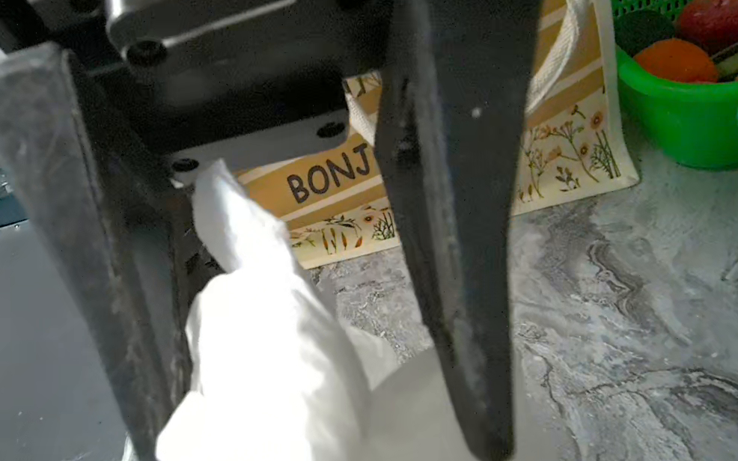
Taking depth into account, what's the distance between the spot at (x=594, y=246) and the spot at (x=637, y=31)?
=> 23.6 cm
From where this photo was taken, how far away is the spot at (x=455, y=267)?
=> 8.7 cm
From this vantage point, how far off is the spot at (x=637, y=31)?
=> 59.7 cm
